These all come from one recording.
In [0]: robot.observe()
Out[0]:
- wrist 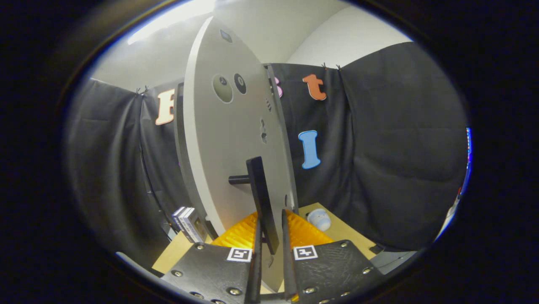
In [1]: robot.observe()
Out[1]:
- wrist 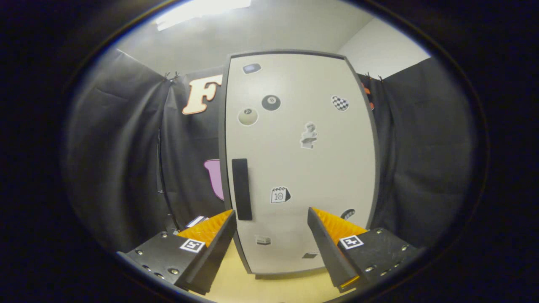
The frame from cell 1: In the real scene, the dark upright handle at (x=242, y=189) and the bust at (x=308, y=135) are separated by 18 centimeters, point to point.
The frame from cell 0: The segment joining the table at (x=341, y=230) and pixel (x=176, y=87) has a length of 112 centimeters.
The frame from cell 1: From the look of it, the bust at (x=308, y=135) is 27 centimeters from the camera.
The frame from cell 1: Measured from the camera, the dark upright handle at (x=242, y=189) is 26 centimeters away.
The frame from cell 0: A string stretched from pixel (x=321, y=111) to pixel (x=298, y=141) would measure 35 centimeters.
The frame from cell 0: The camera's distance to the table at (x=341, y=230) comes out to 60 centimeters.
